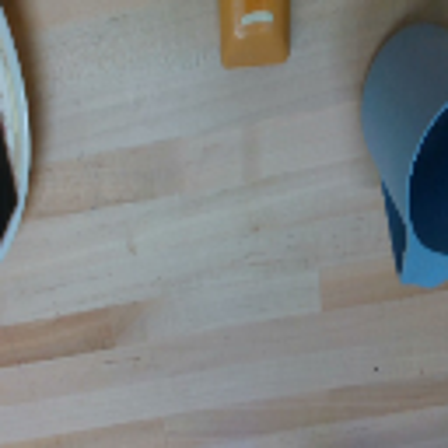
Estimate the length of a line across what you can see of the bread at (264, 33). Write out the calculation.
True size ≈ 4.2 cm
Opposite edges: (222, 33), (288, 33)
Size in the image = 288 - 222 = 66 px
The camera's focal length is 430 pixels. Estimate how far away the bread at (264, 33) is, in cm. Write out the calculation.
Distance = focal length × true size / size in the image = 430 × 4.2 / 66 = 27.4 cm
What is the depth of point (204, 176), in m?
0.339
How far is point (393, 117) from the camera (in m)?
0.263
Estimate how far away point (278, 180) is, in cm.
34.1
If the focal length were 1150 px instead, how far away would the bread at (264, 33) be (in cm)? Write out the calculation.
Distance = focal length × true size / size in the image = 1150 × 4.2 / 66 = 73.2 cm
